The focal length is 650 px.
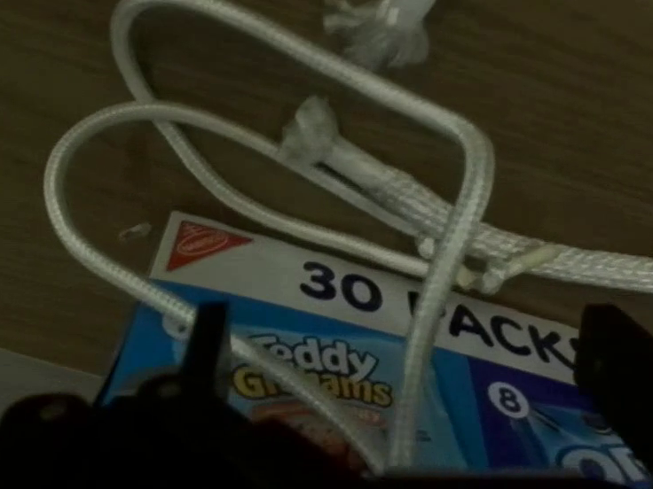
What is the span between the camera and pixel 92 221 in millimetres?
274

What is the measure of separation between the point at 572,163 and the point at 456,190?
0.136 feet

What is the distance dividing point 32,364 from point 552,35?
29.2 centimetres

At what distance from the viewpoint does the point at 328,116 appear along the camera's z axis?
23.0 cm

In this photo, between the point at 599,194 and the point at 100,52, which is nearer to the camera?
the point at 100,52

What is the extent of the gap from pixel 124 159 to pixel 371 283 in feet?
0.362

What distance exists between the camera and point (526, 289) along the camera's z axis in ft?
0.929

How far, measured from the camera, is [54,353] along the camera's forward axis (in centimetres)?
33.3

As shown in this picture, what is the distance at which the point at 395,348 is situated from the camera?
0.796 ft

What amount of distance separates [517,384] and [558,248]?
0.055 metres

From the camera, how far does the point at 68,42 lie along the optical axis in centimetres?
22.1

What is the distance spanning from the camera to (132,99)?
0.234m

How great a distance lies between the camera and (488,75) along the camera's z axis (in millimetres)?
220

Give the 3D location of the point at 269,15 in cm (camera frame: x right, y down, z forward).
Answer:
(-1.9, -7.5, 21.1)

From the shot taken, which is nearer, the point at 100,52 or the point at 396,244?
the point at 100,52

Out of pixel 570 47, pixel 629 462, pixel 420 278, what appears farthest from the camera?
pixel 420 278

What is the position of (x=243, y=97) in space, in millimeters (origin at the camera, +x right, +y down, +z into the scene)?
(-30, -53, 230)

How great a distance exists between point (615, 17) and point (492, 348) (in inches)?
5.03

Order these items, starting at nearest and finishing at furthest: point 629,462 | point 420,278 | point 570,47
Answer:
point 570,47
point 629,462
point 420,278

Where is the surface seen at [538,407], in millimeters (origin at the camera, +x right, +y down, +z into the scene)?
(78, 60, 247)

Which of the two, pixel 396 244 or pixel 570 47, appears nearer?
pixel 570 47

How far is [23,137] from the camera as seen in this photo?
247mm

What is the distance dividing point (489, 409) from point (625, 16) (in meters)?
0.137
